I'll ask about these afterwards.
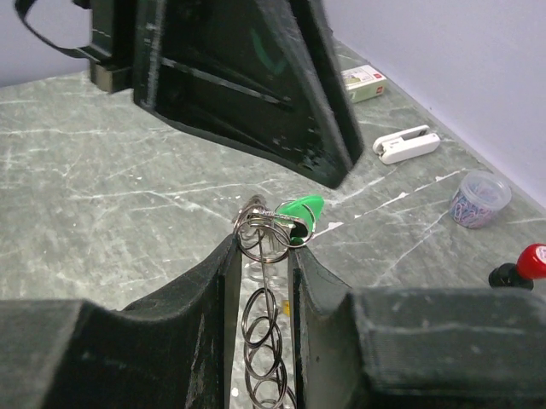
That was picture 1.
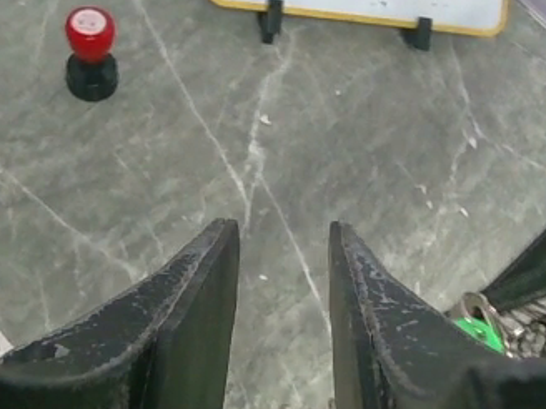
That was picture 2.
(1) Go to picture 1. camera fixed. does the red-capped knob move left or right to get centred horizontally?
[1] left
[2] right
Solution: [1]
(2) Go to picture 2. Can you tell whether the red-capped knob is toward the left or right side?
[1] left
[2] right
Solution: [1]
